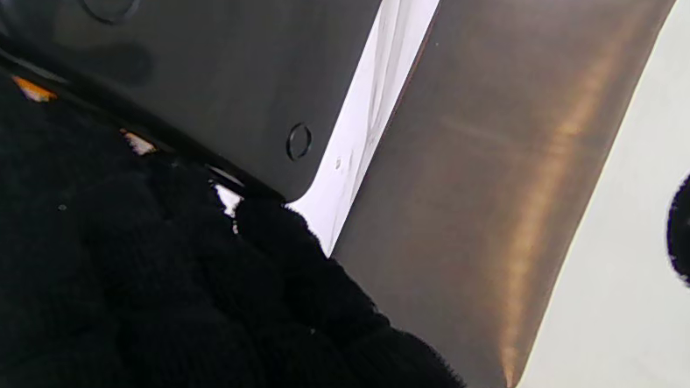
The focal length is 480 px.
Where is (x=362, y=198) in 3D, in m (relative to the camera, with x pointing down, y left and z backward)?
(0.003, -0.016, -0.445)

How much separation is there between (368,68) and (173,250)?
1.047 ft

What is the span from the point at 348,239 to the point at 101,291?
364mm

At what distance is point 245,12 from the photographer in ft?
0.406

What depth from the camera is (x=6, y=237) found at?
0.078 m

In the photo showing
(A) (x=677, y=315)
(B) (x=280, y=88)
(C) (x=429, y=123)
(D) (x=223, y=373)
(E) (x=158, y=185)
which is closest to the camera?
(D) (x=223, y=373)

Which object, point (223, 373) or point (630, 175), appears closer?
point (223, 373)

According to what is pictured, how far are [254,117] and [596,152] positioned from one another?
12.67 inches

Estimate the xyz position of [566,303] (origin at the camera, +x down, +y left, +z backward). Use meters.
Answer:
(0.078, -0.159, -0.356)

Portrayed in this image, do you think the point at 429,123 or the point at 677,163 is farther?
the point at 429,123

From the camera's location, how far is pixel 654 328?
1.086ft

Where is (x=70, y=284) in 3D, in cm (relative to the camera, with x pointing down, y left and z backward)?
(1.5, 4.6, -7.8)

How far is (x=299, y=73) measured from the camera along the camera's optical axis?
0.483 ft

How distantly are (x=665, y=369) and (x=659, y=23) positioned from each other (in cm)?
25.9

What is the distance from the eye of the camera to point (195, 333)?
8.0 centimetres

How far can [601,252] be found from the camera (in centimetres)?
35.6

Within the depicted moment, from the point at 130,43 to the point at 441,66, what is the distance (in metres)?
0.381

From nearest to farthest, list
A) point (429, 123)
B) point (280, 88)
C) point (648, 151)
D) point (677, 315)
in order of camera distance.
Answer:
point (280, 88) < point (677, 315) < point (648, 151) < point (429, 123)

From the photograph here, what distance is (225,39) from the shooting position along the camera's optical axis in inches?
4.74

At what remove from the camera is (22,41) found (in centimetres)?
8.4

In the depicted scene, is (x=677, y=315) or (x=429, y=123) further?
(x=429, y=123)

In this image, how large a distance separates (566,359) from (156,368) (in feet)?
1.115

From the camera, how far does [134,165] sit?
0.102 metres
